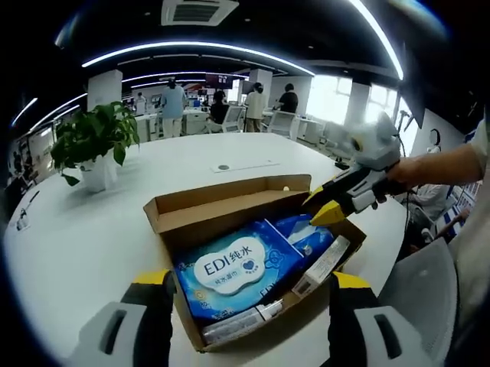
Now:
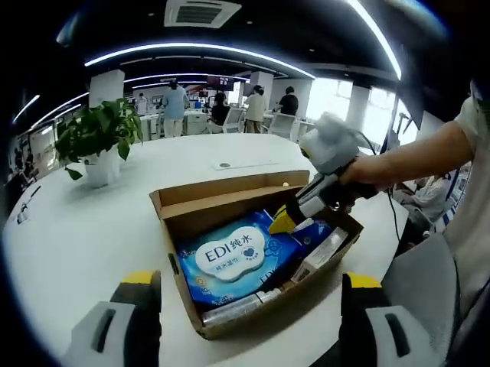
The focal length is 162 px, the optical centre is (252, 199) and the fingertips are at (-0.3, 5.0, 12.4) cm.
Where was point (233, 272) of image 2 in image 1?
[233, 286]
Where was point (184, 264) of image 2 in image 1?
[183, 277]
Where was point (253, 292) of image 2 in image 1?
[252, 306]
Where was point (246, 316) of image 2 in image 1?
[246, 330]
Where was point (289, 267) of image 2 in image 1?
[290, 279]
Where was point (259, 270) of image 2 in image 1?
[259, 283]
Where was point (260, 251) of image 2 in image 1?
[260, 263]
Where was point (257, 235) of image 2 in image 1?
[257, 246]
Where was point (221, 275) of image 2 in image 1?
[220, 289]
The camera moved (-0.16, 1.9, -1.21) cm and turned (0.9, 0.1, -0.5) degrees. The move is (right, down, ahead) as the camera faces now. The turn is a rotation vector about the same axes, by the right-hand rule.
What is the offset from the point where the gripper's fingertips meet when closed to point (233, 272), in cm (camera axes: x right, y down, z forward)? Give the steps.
In image 1: (233, 286)
Lens distortion: too large to triangulate
Estimated depth ≈ 20.1 cm
Right of the camera ≈ -2.6 cm
Down from the camera ≈ 9.8 cm
Offset = (right, down, depth) − fingertips = (-2.6, 9.8, 20.1) − (-0.3, 5.0, 12.4) = (-2.3, 4.8, 7.7) cm
If I closed now, would that point be between the fingertips? no
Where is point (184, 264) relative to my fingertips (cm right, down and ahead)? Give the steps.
In image 1: (183, 277)
Lens distortion: too large to triangulate
Estimated depth ≈ 20.2 cm
Right of the camera ≈ -9.7 cm
Down from the camera ≈ 9.1 cm
Offset = (right, down, depth) − fingertips = (-9.7, 9.1, 20.2) − (-0.3, 5.0, 12.4) = (-9.4, 4.1, 7.8) cm
If I closed now, would that point be between the fingertips? no
